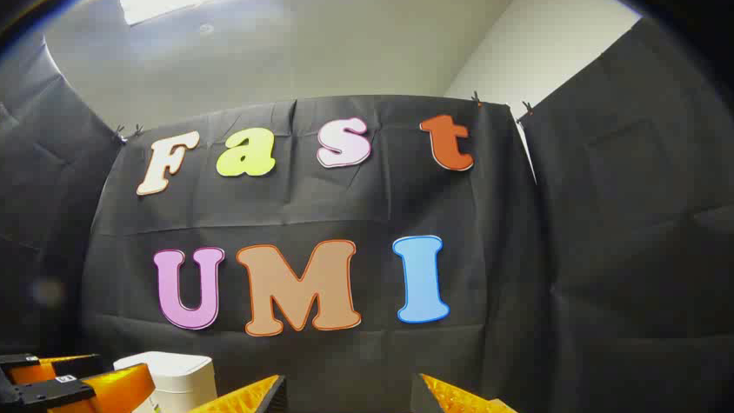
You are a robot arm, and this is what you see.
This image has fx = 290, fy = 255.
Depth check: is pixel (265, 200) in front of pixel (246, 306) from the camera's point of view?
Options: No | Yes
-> No
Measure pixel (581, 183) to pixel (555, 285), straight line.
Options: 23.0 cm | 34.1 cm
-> 34.1 cm
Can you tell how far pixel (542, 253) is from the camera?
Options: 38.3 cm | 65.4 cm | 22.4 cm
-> 65.4 cm
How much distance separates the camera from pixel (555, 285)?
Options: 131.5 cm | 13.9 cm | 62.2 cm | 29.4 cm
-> 62.2 cm
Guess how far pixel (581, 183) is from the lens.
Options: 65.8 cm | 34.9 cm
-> 65.8 cm
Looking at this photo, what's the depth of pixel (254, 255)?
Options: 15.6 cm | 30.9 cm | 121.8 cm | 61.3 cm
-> 61.3 cm
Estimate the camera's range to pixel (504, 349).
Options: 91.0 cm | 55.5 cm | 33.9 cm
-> 55.5 cm
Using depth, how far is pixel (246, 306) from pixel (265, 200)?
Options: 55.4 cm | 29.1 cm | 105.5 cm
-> 29.1 cm
